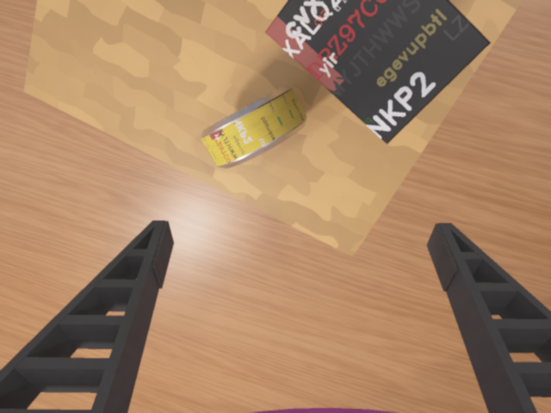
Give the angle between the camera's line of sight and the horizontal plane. 65°
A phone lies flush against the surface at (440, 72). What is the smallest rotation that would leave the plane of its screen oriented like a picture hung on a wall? 90°
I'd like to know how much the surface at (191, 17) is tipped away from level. 0°
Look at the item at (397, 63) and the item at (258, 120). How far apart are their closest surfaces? 3.3 centimetres
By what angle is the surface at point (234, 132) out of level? 2°
